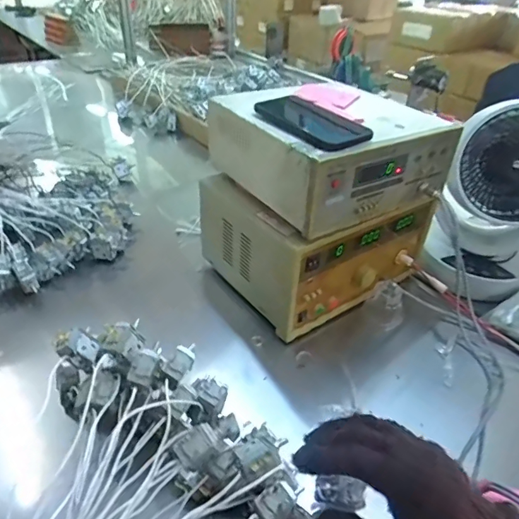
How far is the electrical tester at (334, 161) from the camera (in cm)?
64.6
